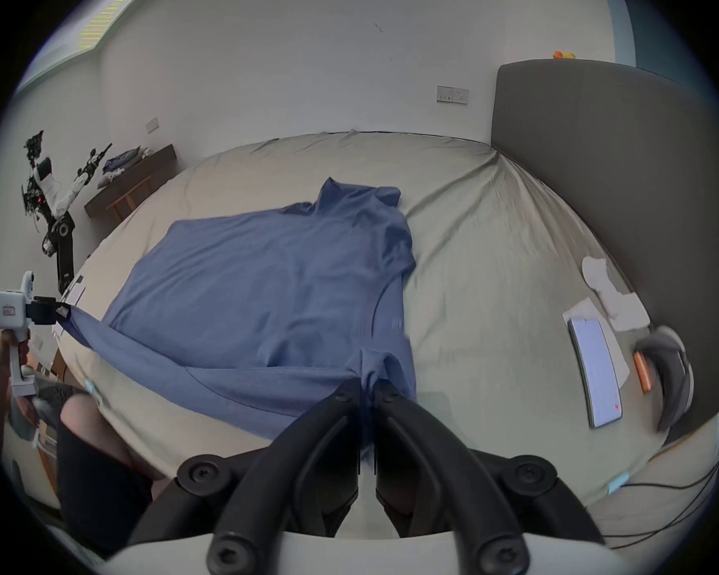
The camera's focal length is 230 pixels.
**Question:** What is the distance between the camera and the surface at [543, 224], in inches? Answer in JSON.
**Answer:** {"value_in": 15.8}

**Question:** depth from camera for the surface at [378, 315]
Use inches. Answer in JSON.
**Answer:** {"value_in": 10.5}

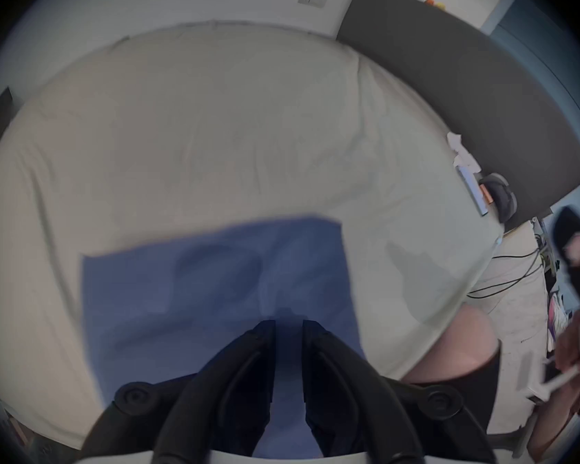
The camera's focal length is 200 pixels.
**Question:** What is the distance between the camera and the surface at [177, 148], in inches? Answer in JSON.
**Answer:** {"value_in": 7.7}

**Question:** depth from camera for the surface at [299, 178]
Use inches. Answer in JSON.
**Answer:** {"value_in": 8.6}

